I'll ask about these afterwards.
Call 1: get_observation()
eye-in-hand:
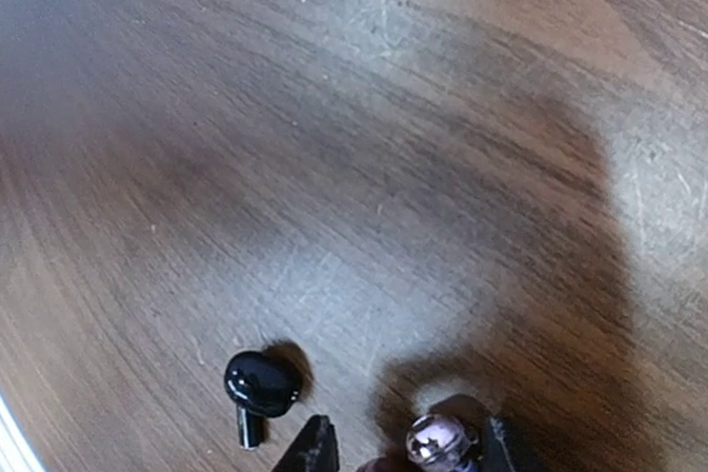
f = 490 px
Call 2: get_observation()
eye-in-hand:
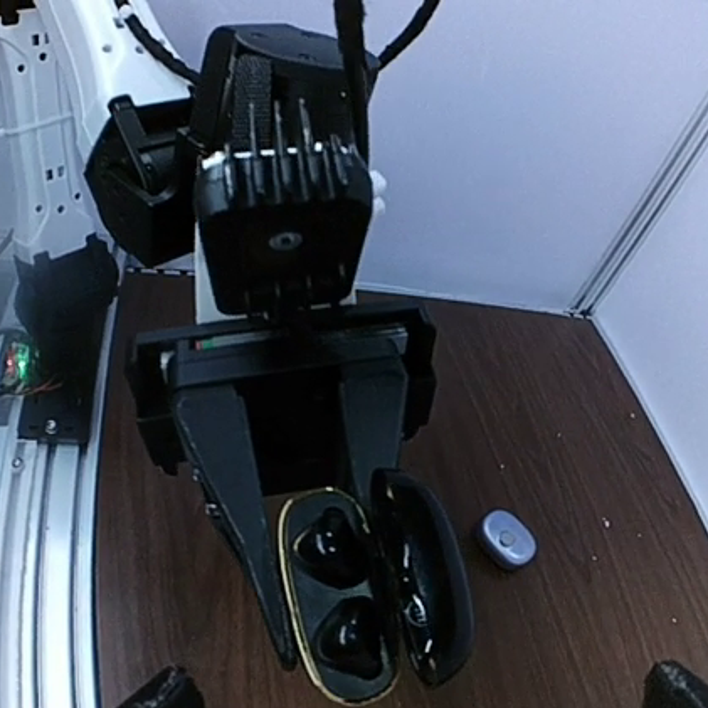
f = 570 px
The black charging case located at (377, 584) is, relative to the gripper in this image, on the left.
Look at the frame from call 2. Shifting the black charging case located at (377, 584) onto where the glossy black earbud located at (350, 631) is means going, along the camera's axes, 0.5 centimeters left, 0.7 centimeters down and 1.1 centimeters back.
